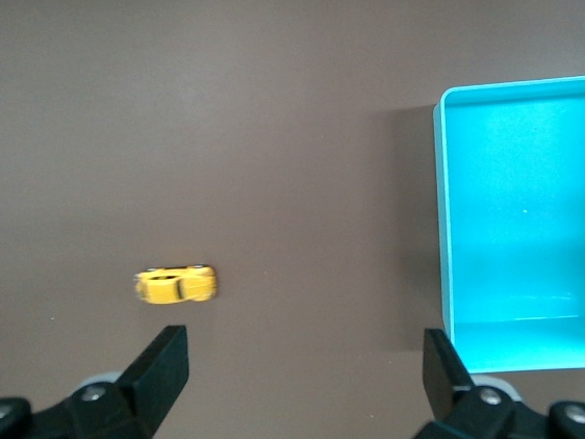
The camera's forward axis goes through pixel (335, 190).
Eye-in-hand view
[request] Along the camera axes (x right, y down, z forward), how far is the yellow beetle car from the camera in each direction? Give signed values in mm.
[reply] -238, 127, 538
